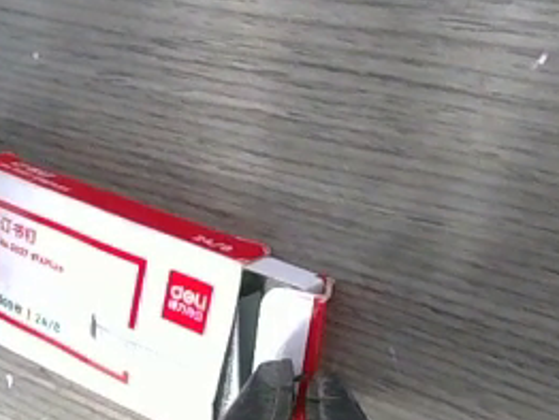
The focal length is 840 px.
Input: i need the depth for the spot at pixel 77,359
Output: Roughly 16.9 cm from the viewpoint.
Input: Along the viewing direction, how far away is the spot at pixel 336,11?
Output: The camera is 14.2 cm from the spot at pixel 336,11.
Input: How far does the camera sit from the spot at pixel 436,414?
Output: Around 14.2 cm.
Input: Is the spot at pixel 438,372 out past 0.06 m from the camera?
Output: yep
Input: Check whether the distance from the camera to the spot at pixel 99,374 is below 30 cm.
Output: yep
